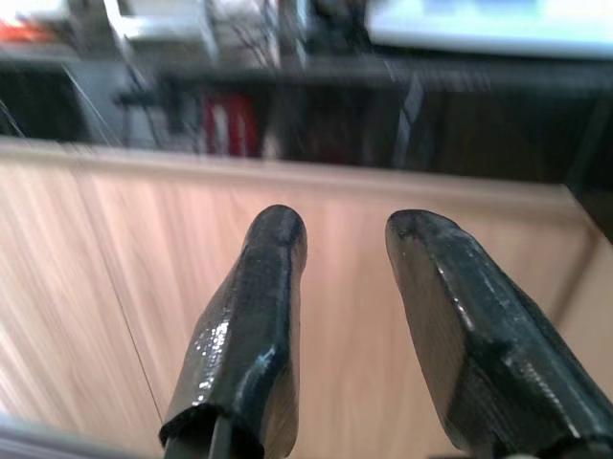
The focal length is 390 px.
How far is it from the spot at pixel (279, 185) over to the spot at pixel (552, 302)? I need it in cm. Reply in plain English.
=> Measured point to point, the spot at pixel (279, 185) and the spot at pixel (552, 302) are 30.0 centimeters apart.
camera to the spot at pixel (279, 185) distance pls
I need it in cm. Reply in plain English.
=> The z-distance from the camera to the spot at pixel (279, 185) is 39.5 centimeters.
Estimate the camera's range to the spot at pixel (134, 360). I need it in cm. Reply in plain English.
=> The spot at pixel (134, 360) lies at roughly 67.0 centimeters from the camera.
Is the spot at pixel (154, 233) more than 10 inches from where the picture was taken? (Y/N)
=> Y
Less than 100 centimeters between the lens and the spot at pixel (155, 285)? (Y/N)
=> Y
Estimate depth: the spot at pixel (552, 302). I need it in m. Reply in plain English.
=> The spot at pixel (552, 302) appears at a camera distance of 0.389 meters.
